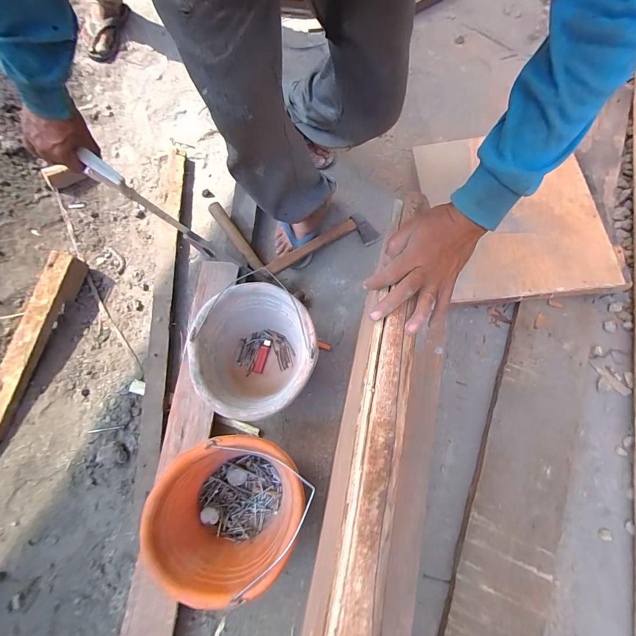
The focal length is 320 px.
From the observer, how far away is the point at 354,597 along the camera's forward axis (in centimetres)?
27.9

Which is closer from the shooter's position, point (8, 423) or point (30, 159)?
point (8, 423)

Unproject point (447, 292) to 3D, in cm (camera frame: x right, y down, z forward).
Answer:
(16.0, -3.2, 38.9)

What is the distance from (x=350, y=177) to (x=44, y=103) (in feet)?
2.25

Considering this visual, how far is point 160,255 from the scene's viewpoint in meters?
0.87

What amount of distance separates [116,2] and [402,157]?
108.8 centimetres

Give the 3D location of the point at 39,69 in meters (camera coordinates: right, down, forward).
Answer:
(-0.367, -0.331, 0.445)

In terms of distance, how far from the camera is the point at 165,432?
700 millimetres

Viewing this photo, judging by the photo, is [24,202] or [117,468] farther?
[24,202]

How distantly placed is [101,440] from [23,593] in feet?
0.94

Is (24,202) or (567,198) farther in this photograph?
(24,202)

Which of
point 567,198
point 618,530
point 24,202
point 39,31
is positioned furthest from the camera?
point 24,202

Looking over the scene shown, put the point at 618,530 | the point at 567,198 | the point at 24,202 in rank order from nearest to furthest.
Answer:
the point at 618,530 < the point at 567,198 < the point at 24,202

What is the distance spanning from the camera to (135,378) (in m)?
0.78

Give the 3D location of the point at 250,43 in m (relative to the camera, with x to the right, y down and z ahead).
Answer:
(-0.082, -0.341, 0.403)

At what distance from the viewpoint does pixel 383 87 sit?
0.56m

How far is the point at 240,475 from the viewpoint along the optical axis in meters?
0.67

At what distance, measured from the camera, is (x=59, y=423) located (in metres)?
0.74

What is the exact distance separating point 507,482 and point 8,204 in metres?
1.37

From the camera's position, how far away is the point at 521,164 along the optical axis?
0.31m

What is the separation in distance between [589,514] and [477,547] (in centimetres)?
27.2

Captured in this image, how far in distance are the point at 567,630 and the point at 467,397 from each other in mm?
461

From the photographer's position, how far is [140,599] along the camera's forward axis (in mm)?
612
